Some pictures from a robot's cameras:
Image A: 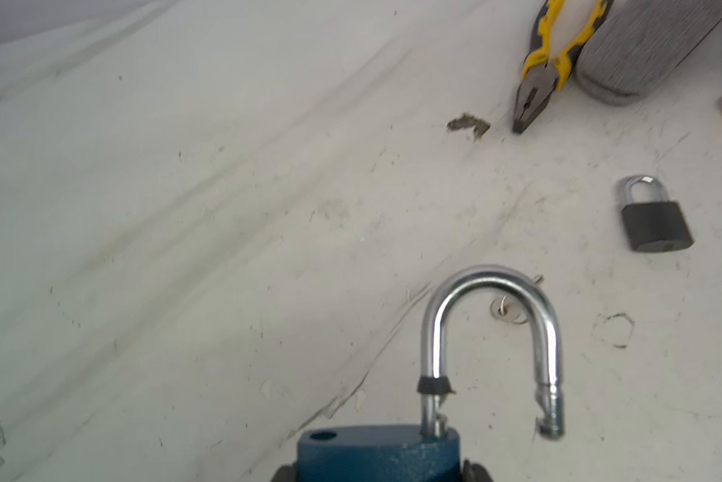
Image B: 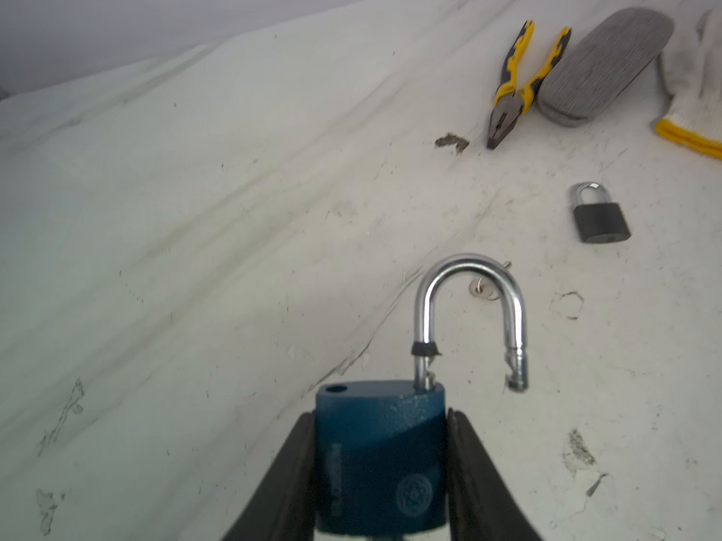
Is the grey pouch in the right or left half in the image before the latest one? Right
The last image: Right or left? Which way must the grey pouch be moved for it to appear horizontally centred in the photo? Left
